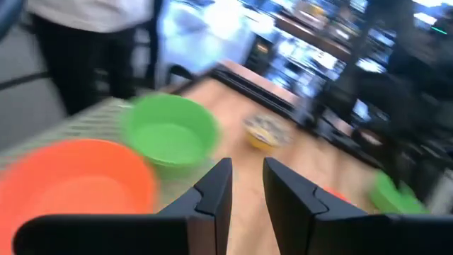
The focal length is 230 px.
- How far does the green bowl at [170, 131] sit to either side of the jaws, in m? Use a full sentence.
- To line the gripper up with the green bowl at [170, 131], it needs to move 0.093 m left.
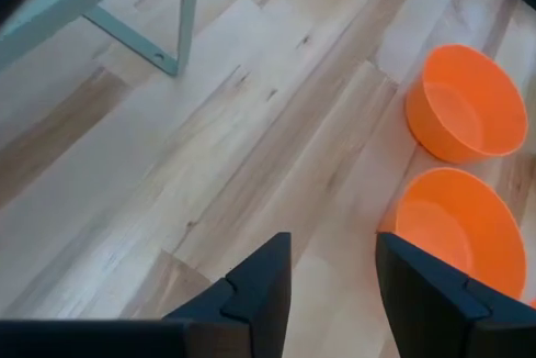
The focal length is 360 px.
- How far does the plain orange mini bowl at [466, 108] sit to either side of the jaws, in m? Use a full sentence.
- To line the gripper up with the plain orange mini bowl at [466, 108], it needs to move 0.163 m right.
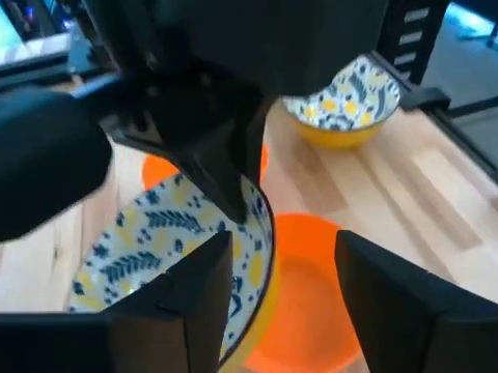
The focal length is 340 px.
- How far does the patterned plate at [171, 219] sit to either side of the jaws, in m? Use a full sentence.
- To line the gripper up with the patterned plate at [171, 219], it needs to move 0.063 m left.
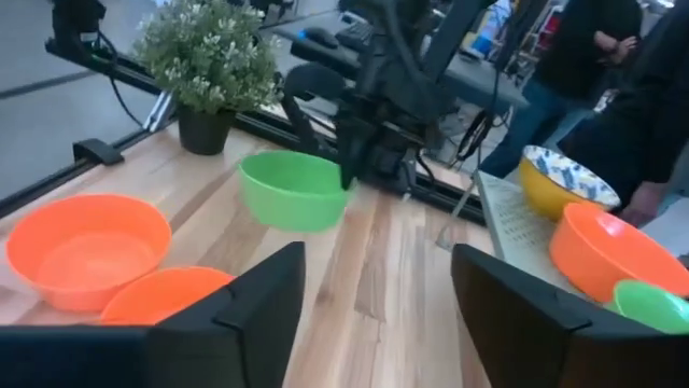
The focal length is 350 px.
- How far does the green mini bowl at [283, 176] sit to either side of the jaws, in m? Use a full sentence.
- To line the gripper up with the green mini bowl at [283, 176], it needs to move 0.107 m left.
